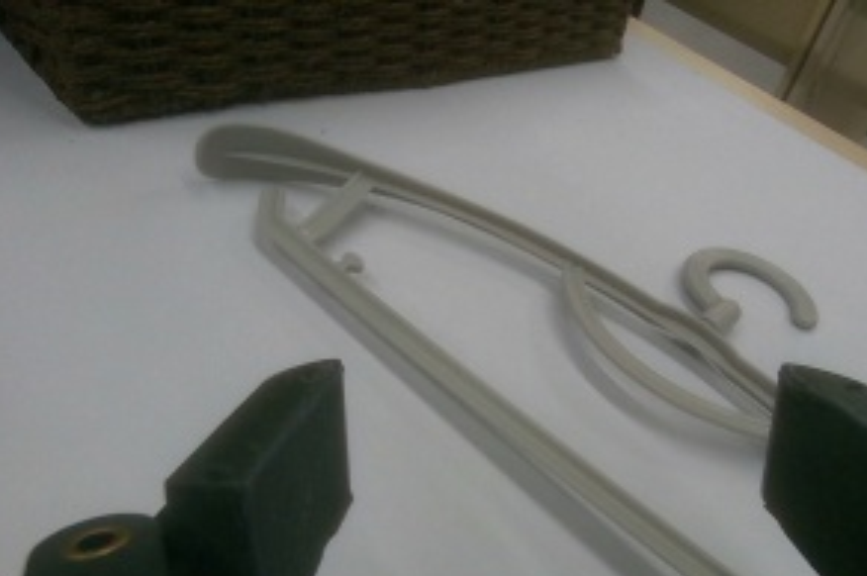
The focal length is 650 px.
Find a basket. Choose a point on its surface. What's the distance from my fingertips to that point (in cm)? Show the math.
Where the fingertips would meet: at (549, 393), depth ≈ 11.2 cm
Basket: at (319, 46), depth ≈ 34.1 cm
Ahead = object depth - fingertip depth = 34.1 - 11.2 = 22.9 cm
Right of the fingertips ≈ -10.4 cm
Down from the fingertips ≈ -17.1 cm
Straight-line distance = √(ahead² + right² + down²) = √(22.9² + (-10.4)² + (-17.1)²) = 30.4 cm
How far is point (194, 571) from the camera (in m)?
0.067
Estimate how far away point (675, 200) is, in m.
0.352
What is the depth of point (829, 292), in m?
0.317
